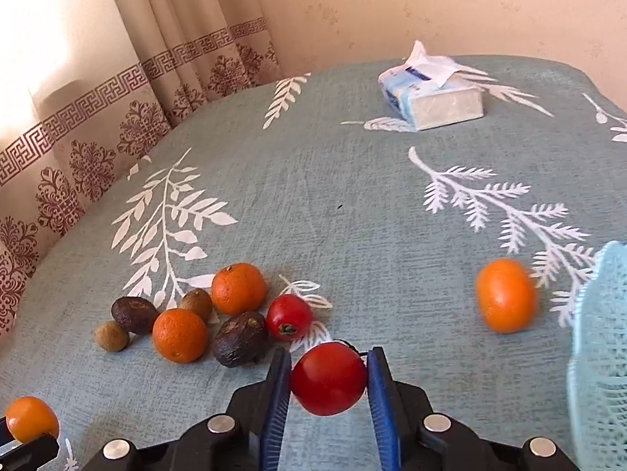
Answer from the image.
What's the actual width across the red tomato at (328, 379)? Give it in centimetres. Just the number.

2.7

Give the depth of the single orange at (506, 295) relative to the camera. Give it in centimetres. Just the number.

16.7

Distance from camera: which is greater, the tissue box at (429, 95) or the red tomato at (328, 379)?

tissue box

